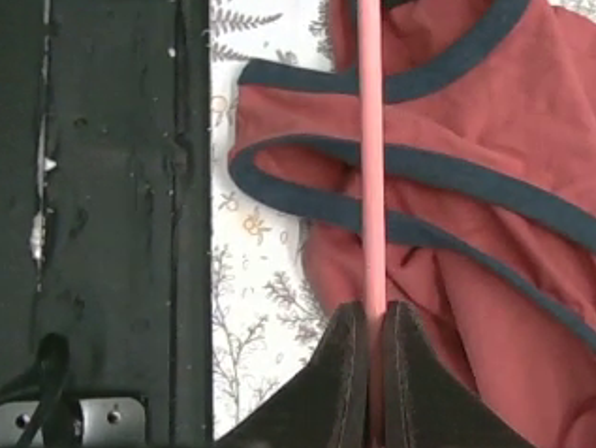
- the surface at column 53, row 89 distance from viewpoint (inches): 15
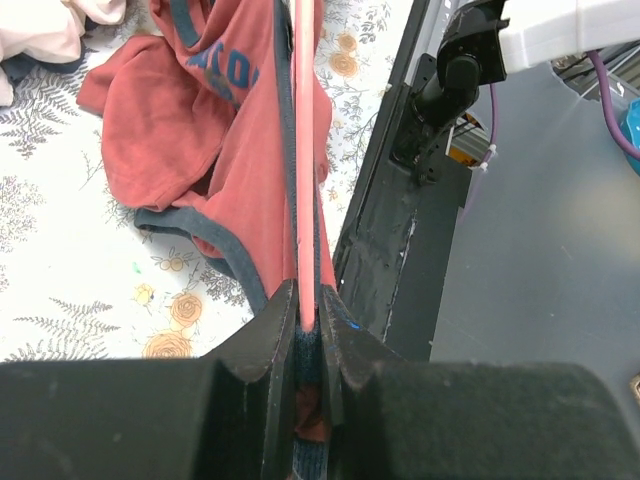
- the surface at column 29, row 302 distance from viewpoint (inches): 12
